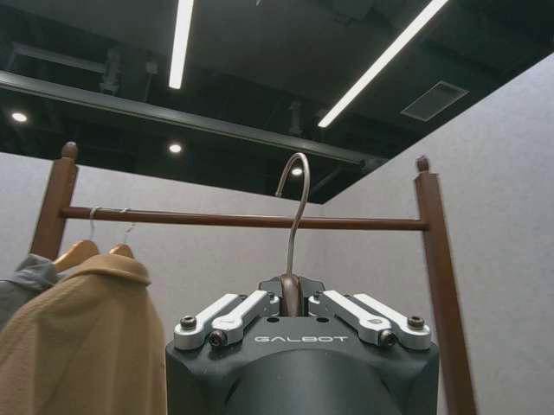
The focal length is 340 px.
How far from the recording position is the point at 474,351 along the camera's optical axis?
128.0 centimetres

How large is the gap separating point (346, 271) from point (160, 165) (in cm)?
271.4

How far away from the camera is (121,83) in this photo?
4121 mm

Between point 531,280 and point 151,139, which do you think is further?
point 151,139

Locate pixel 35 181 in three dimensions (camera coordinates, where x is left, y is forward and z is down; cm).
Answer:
(149.1, 211.1, -18.1)

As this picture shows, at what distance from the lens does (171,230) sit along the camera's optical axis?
230.8cm

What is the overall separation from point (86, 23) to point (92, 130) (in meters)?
2.292

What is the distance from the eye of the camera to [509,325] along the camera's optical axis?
1209mm

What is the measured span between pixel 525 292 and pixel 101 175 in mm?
2303

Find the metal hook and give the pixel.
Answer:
(299, 213)

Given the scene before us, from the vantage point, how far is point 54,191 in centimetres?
64.7

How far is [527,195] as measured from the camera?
4.001ft

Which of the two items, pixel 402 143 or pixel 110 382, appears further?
pixel 402 143

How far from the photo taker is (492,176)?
135.3cm

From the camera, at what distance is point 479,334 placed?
1.304 metres

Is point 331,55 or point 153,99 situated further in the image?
point 153,99

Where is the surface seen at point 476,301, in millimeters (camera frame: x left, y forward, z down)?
(-813, 1340, 366)

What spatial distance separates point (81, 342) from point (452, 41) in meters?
3.640
